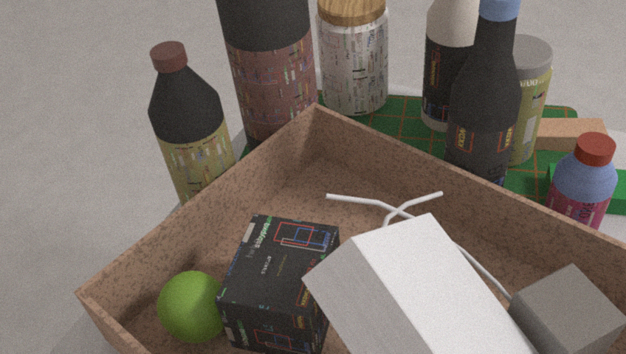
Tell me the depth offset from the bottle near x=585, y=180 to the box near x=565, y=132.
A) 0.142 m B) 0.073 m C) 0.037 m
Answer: A
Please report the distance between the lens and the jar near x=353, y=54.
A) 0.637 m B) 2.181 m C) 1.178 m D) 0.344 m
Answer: A
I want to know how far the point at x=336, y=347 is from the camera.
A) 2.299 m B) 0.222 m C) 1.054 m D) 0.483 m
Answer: D
